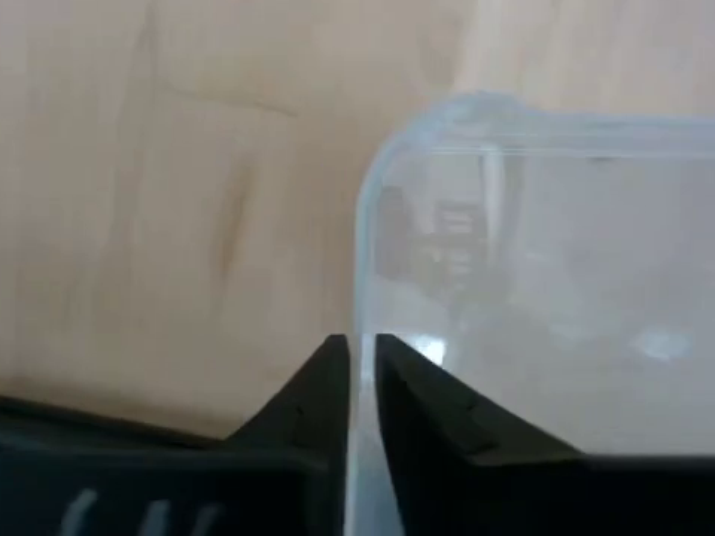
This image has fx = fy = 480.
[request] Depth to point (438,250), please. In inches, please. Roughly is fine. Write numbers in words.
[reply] seven inches
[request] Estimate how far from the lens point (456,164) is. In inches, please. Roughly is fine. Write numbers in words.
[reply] seven inches
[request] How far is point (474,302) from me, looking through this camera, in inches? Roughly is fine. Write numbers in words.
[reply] seven inches
